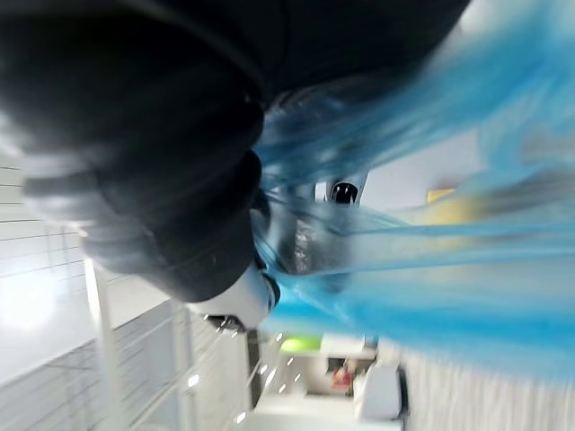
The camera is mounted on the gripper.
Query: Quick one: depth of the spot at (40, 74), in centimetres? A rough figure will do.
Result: 3
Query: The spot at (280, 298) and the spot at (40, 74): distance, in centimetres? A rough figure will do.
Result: 11
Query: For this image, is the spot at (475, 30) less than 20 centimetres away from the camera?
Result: yes
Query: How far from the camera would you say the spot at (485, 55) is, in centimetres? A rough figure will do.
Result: 13
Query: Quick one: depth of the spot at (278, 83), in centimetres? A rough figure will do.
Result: 5
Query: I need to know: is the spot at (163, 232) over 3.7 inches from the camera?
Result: no
